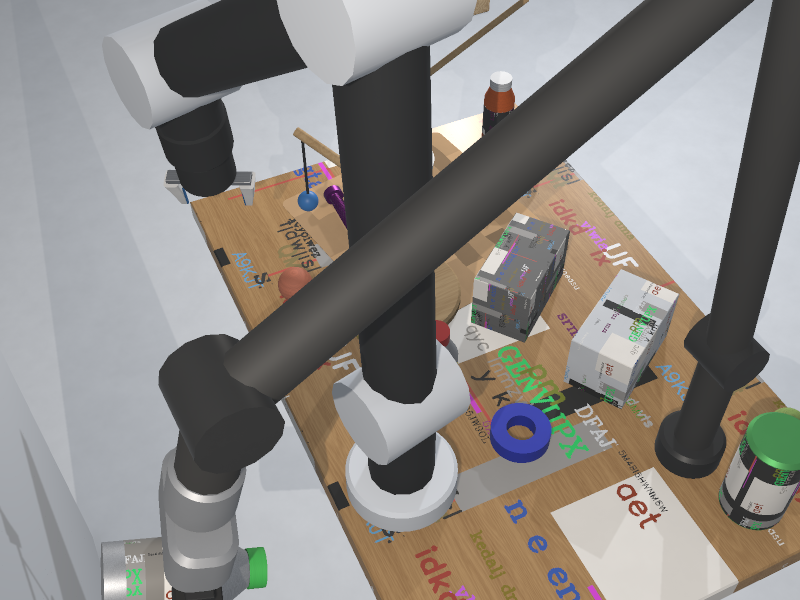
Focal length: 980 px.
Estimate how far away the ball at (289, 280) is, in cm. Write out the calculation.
True size ≈ 4.0 cm
Endpoints: (279, 290), (304, 269)
Apparent size = √((304 − 279)² + (290 − 269)²) = 33 px
Distance = focal length × true size ÷ apparent size = 980 × 4.0 ÷ 33 = 118.8 cm
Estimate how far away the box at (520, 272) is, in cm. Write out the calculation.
True size ≈ 14.6 cm
Endpoints: (490, 328), (547, 223)
Apparent size = √((547 − 490)² + (328 − 223)²) = 119 px
Distance = focal length × true size ÷ apparent size = 980 × 14.6 ÷ 119 = 120.2 cm
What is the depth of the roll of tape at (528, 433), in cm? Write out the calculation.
True size ≈ 6.5 cm
Endpoints: (490, 433), (550, 433)
Apparent size = 550 − 490 = 60 px
Distance = focal length × true size ÷ apparent size = 980 × 6.5 ÷ 60 = 106.2 cm
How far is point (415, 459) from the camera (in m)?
0.951
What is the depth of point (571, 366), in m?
1.104
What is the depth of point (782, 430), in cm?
93.9
